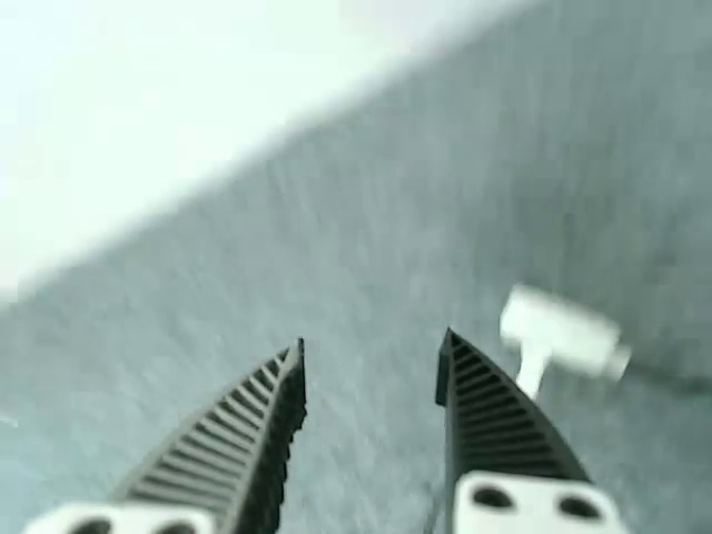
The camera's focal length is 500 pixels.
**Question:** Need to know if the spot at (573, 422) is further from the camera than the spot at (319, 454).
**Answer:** no

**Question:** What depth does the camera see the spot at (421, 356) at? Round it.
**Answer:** 28cm

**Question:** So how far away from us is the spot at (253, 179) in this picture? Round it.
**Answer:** 35cm

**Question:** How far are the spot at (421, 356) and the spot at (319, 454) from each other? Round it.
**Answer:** 8cm

